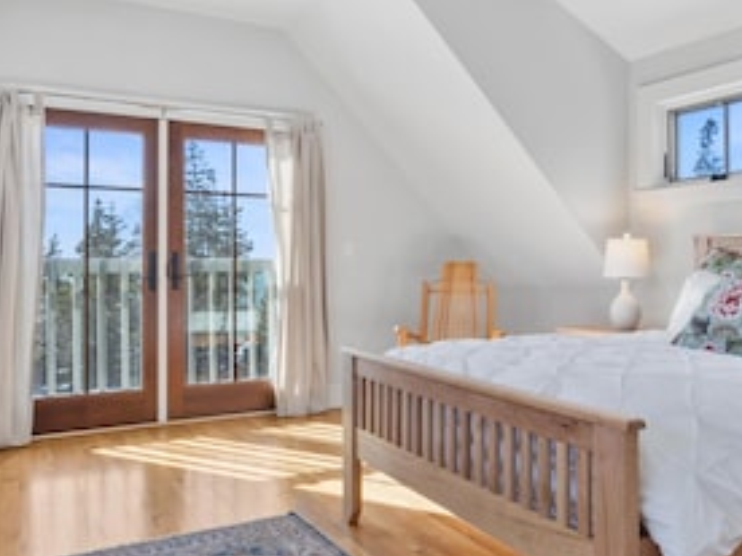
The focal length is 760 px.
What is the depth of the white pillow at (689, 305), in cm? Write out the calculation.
Edges: (715, 273), (666, 341)
Physical size ≈ 38.9 cm
Size in the image = sqrt((715 - 666)^2 + (341 - 273)^2) = 84 px
Depth = focal length * physical size / size in the image = 760 * 38.9 / 84 = 352.0 cm
